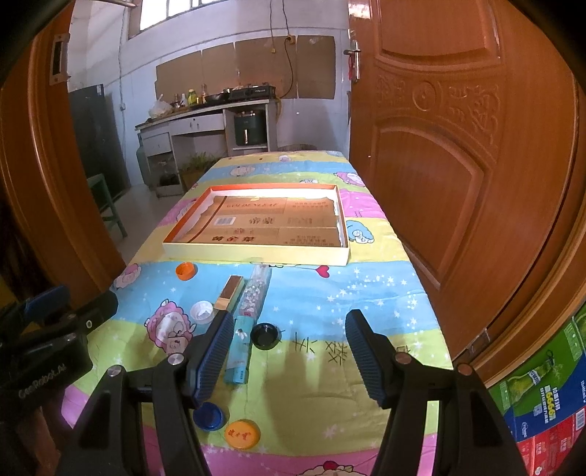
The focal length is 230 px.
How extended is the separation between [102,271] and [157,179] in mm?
1967

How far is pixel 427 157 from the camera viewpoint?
50.0 cm

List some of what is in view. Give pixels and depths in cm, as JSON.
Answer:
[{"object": "shallow box", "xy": [256, 252], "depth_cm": 32.4}]

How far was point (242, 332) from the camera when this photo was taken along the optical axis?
236 mm

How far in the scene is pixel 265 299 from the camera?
284 mm

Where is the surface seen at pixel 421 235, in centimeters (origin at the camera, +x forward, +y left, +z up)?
(61.2, -40.4, 6.2)

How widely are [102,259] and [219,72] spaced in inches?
84.42

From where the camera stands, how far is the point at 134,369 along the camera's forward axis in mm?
197

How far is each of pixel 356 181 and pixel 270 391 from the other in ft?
1.789

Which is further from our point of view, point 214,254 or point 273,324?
point 214,254

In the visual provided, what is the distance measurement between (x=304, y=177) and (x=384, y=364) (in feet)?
1.930

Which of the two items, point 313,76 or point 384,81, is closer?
point 384,81

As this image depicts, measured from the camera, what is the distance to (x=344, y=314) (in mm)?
263

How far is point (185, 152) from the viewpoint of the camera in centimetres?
170.9

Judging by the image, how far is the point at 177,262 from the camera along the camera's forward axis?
0.343m

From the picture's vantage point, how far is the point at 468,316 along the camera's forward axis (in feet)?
1.484

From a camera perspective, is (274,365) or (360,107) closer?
(274,365)

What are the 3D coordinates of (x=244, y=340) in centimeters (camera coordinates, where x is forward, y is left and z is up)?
(23.0, 5.1, -9.2)
